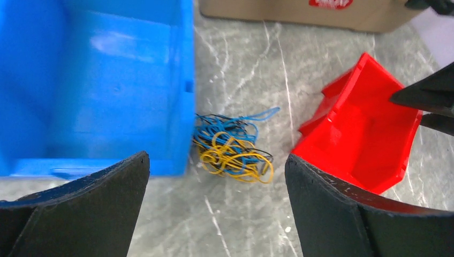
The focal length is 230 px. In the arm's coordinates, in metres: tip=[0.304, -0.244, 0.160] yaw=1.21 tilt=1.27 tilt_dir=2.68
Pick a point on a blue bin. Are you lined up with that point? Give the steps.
Blue bin: at (184, 80)
Spot straight below the gripper: (184, 185)
Error right in the picture ≈ -0.022 m
Error up in the picture ≈ 0.072 m
Picture right, in the arm's axes = (cos(yaw), sin(yaw)) = (cos(1.21), sin(1.21)) = (0.353, 0.936)
Picture up, in the arm's axes = (-sin(yaw), cos(yaw)) = (-0.936, 0.353)
Move = error right × picture right + error up × picture up = -0.022 × (0.353, 0.936) + 0.072 × (-0.936, 0.353) = (-0.075, 0.005) m
New position = tip + move = (0.304, -0.244) + (-0.075, 0.005) = (0.229, -0.239) m
Length of the move = √((-0.075)² + 0.005²) = 0.075 m
Lined up (within 0.02 m)? 0.075 ≥ 0.02, so no
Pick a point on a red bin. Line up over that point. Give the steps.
Red bin: at (364, 123)
Spot straight below the gripper: (184, 185)
Error right in the picture ≈ 0.296 m
Error up in the picture ≈ 0.116 m
Picture right, in the arm's axes = (cos(yaw), sin(yaw)) = (cos(1.21), sin(1.21)) = (0.353, 0.936)
Picture up, in the arm's axes = (-sin(yaw), cos(yaw)) = (-0.936, 0.353)
Move = error right × picture right + error up × picture up = 0.296 × (0.353, 0.936) + 0.116 × (-0.936, 0.353) = (-0.004, 0.318) m
New position = tip + move = (0.304, -0.244) + (-0.004, 0.318) = (0.300, 0.074) m
Length of the move = √((-0.004)² + 0.318²) = 0.318 m
Lined up to begin with (within 0.02 m)? 0.318 ≥ 0.02, so no
